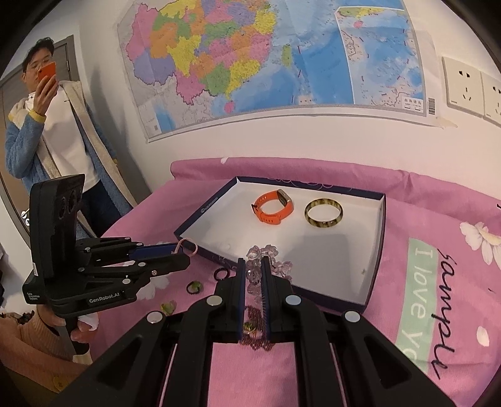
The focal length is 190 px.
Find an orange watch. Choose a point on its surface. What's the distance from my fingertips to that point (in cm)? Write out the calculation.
Where the fingertips would meet: at (253, 269), depth ~ 12.9 cm
Orange watch: at (275, 218), depth ~ 29.0 cm
Ahead = object depth - fingertip depth = 29.0 - 12.9 = 16.1 cm
Right of the fingertips ~ 3.5 cm
Down from the fingertips ~ -3.4 cm
Straight-line distance = sqrt(ahead**2 + right**2 + down**2) = sqrt(16.1**2 + 3.5**2 + (-3.4)**2) = 16.8 cm
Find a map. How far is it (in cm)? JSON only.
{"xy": [200, 61], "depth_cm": 34.1}
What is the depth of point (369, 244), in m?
0.220
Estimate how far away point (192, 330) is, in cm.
5.6
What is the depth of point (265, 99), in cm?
33.9
